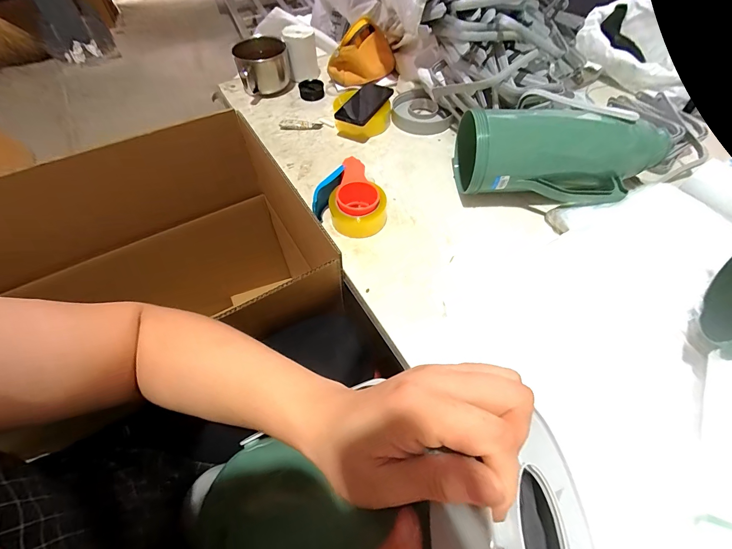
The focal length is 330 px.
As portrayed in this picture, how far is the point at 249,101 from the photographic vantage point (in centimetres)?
89.3

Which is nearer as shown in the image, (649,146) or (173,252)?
(649,146)

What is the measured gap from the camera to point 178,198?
3.007ft

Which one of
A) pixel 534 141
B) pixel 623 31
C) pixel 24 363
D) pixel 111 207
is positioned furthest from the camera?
pixel 623 31

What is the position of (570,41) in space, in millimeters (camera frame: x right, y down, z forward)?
(512, -581, 814)

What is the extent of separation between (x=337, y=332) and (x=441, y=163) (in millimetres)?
475

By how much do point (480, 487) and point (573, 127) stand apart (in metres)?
0.64

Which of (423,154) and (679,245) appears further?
(423,154)

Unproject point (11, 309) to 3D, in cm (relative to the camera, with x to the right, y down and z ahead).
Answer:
(-24.3, 2.4, 22.4)

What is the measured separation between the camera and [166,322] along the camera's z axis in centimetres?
29.7

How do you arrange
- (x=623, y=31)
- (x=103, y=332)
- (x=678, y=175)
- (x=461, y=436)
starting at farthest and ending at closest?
(x=623, y=31)
(x=678, y=175)
(x=103, y=332)
(x=461, y=436)

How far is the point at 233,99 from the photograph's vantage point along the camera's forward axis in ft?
2.96

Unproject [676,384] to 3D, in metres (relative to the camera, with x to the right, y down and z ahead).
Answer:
(0.401, 0.142, 0.421)

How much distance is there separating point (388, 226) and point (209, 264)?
2.055 ft

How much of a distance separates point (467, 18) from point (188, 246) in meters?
0.89

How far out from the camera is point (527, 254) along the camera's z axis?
571 millimetres

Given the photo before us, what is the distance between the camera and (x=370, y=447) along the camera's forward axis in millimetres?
169

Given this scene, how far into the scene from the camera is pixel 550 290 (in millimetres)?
522

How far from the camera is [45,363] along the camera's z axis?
222 millimetres

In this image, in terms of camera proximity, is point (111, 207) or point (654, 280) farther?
point (111, 207)

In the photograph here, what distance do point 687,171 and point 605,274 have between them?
0.37 metres

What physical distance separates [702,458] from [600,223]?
0.36 m

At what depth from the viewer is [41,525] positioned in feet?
0.67
